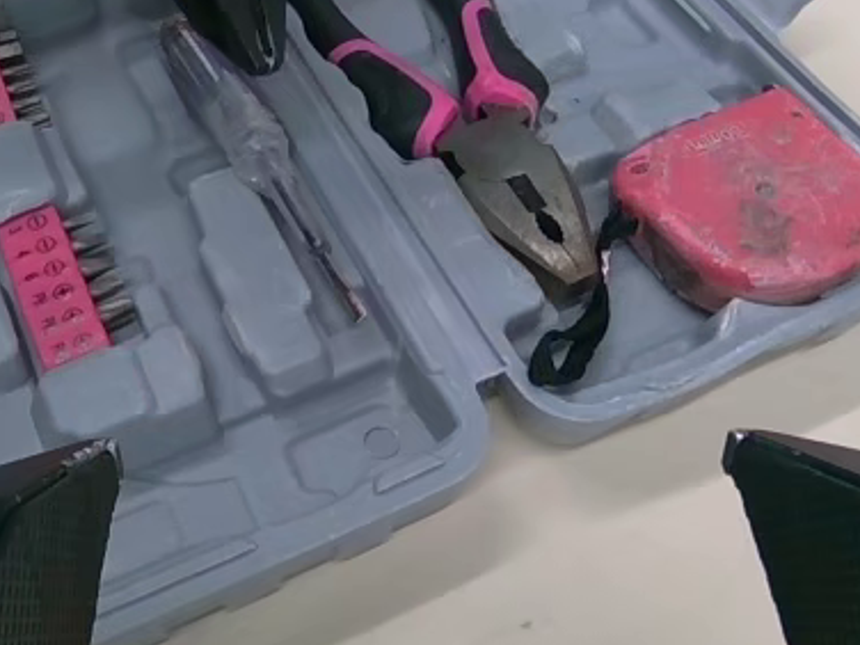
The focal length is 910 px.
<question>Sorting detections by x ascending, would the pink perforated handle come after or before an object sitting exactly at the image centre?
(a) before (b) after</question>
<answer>a</answer>
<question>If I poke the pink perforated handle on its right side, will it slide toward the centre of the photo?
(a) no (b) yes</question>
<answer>a</answer>
